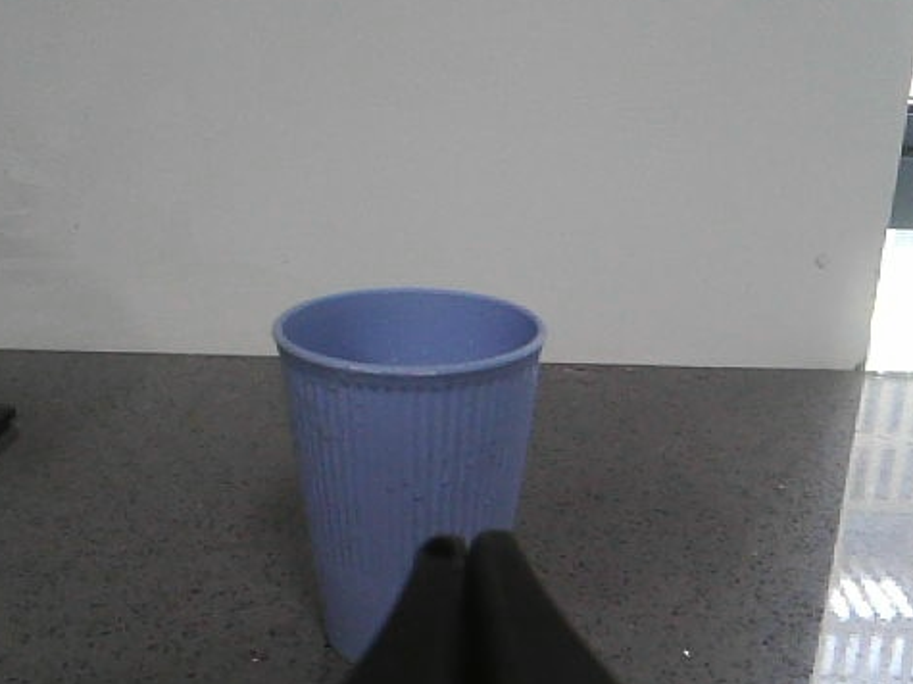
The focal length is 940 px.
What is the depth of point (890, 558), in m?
0.372
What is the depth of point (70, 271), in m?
0.558
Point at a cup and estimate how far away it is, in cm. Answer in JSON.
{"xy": [408, 456], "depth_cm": 24.6}
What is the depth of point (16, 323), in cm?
56.9
